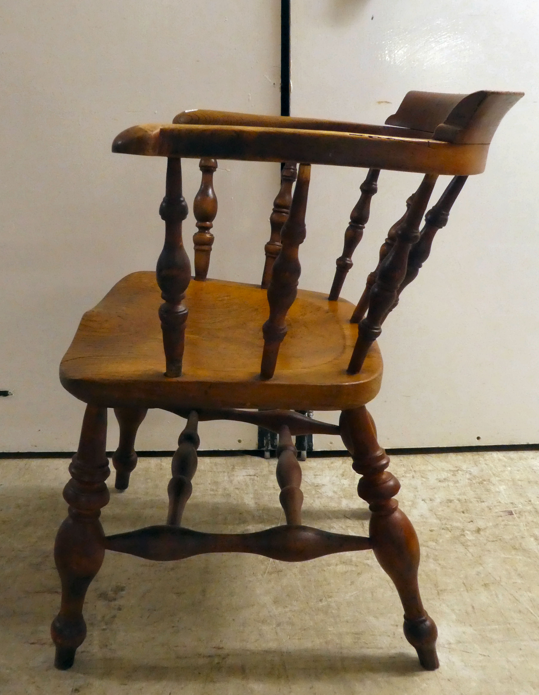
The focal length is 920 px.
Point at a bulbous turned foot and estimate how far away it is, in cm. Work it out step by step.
Pixel: (423, 641)
Endpoints: (416, 620), (433, 670)
Size in the image = √((433 − 416)² + (670 − 620)²) = 53 px
True size ≈ 7.6 cm
Distance from the camera = focal length × true size ÷ size in the image = 920 × 7.6 ÷ 53 = 131.9 cm
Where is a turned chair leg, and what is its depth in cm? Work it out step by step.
Pixel: (390, 529)
Endpoints: (352, 410), (432, 668)
Size in the image = √((432 − 352)² + (668 − 410)²) = 270 px
True size ≈ 38.2 cm
Distance from the camera = focal length × true size ÷ size in the image = 920 × 38.2 ÷ 270 = 130.2 cm
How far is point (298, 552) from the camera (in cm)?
128.3
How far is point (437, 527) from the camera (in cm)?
167.4
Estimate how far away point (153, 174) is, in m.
1.724
